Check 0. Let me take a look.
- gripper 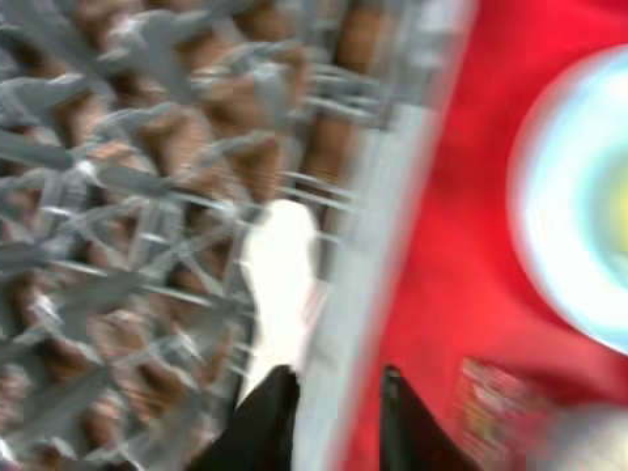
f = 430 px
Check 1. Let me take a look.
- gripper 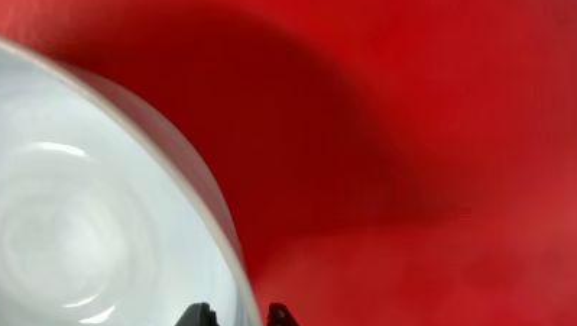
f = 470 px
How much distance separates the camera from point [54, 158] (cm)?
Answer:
11.1 centimetres
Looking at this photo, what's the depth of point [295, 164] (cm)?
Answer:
11.4 centimetres
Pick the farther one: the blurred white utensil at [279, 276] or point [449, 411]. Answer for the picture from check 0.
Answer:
point [449, 411]
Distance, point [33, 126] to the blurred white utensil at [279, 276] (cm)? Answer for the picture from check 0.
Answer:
15.3 centimetres
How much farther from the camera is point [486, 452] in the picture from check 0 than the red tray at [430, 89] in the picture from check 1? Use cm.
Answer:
13.6 centimetres
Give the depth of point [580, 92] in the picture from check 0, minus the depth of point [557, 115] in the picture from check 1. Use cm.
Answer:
12.4 centimetres
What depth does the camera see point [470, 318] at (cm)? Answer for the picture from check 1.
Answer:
12.3 centimetres
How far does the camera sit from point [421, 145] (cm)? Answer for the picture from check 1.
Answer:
11.2 centimetres
